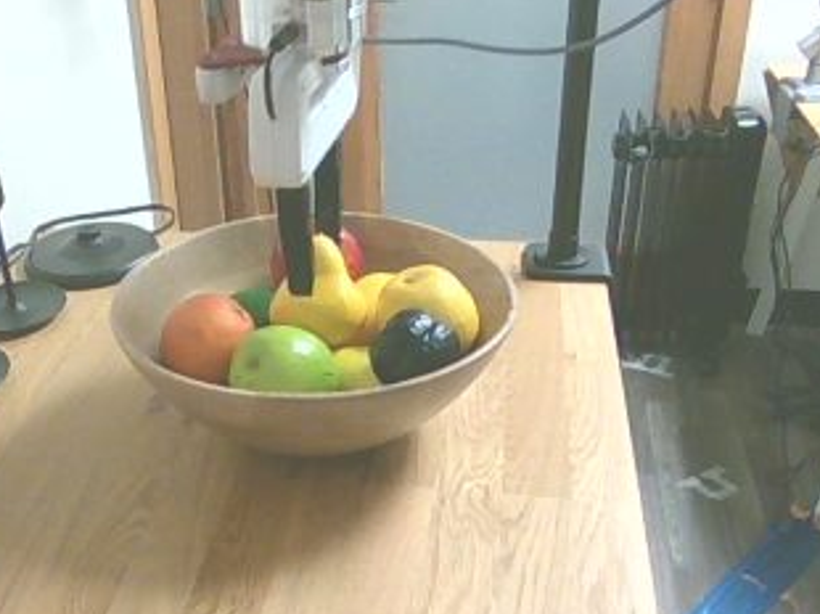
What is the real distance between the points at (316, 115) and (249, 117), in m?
0.06
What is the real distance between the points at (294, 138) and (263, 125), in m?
0.02
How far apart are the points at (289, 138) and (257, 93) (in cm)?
3.5
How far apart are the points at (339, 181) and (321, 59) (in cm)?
13.3
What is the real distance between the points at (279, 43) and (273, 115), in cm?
4.4
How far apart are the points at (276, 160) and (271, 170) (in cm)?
0.8
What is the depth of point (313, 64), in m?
0.69
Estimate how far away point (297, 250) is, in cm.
75.2
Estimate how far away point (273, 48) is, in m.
0.65
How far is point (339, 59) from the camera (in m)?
0.72
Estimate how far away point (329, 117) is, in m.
0.74
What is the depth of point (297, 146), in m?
0.67
